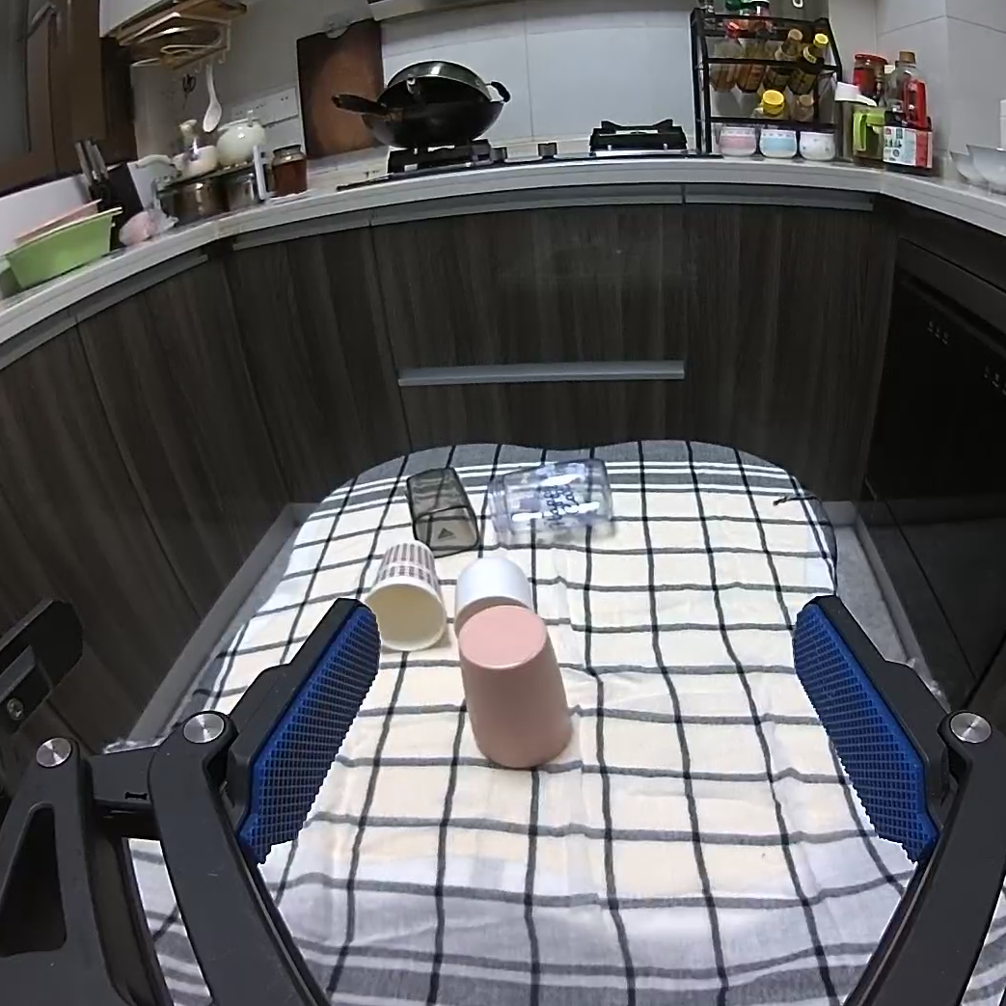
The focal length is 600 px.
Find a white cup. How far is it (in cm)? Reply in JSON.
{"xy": [488, 580], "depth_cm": 47.5}
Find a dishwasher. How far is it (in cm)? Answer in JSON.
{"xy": [987, 401], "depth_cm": 68.5}
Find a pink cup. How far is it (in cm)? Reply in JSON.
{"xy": [515, 693], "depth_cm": 35.0}
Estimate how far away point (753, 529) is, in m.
0.612
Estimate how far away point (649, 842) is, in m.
0.323
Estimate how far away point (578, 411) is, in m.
1.220
